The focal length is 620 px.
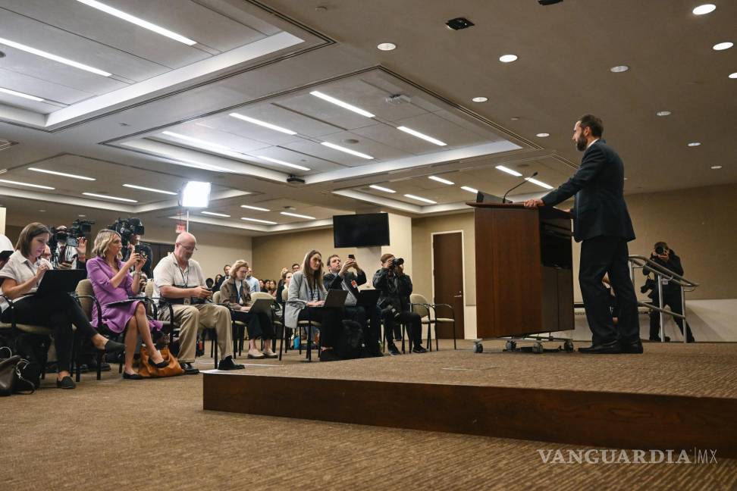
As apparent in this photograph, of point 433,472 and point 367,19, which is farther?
point 367,19

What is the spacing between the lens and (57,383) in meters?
4.14

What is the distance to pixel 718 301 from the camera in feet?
36.1

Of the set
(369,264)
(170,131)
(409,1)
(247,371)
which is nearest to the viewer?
(247,371)

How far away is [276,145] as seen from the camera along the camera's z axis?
8945mm

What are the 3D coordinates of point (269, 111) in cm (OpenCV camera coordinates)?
(-119, -162, 744)

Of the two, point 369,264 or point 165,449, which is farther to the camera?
point 369,264

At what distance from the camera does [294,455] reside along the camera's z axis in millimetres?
1812

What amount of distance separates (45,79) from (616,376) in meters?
6.45

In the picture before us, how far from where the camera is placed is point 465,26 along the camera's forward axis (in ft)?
17.0

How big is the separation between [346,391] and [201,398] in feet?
4.15

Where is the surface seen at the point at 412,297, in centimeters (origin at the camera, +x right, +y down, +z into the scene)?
(61, 73, 866)

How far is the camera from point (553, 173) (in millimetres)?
10609

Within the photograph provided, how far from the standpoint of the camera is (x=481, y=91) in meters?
6.70

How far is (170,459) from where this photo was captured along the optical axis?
5.89 feet

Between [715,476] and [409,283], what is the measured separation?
6251 millimetres

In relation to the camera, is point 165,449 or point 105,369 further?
point 105,369

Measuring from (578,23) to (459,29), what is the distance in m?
0.98

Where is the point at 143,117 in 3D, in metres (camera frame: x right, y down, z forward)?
(-2.62, -1.50, 7.20)

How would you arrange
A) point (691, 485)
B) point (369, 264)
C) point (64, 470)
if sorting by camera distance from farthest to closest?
point (369, 264) → point (64, 470) → point (691, 485)

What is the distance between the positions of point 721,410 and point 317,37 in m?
4.56

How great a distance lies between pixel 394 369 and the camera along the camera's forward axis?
8.82 feet

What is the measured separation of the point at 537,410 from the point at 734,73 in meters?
5.76
